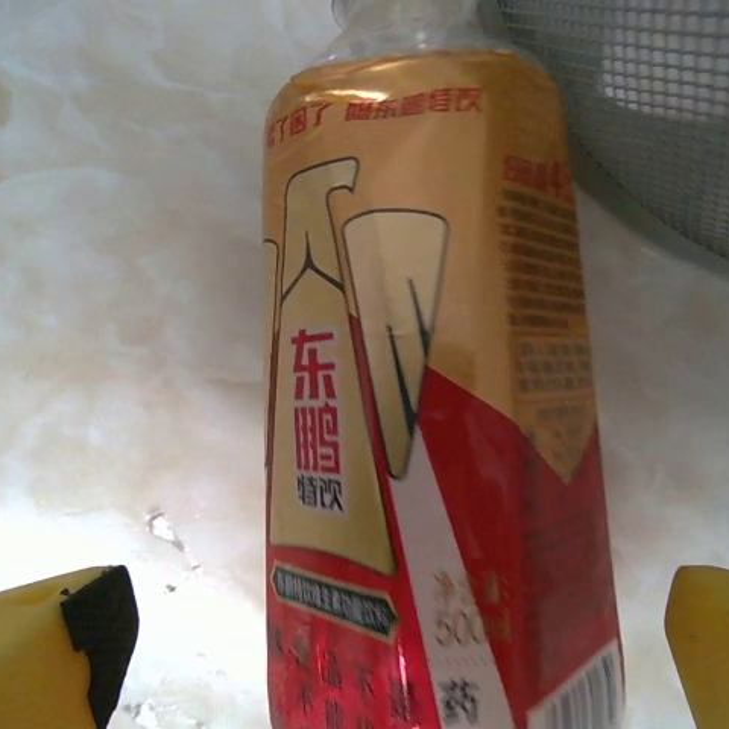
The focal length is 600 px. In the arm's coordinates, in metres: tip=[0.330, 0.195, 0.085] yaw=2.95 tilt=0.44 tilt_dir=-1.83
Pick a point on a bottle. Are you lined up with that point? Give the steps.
Bottle: pixel (439, 576)
Spot straight below the gripper: (401, 590)
Gap right in the image ≈ 0.007 m
Gap up in the image ≈ 0.002 m
Image right, in the arm's axes = (cos(yaw), sin(yaw)) = (cos(2.95), sin(2.95)) = (-0.982, 0.190)
Image up, in the arm's axes = (-sin(yaw), cos(yaw)) = (-0.190, -0.982)
Move = gap right · image right + gap up · image up = 0.007 · (-0.982, 0.190) + 0.002 · (-0.190, -0.982) = (-0.007, -0.001) m
Target = tip + move = (0.330, 0.195) + (-0.007, -0.001) = (0.323, 0.194) m
Length of the move = √((-0.007)² + (-0.001)²) = 0.007 m
Lined up (within 0.02 m)? 0.007 < 0.02, so yes
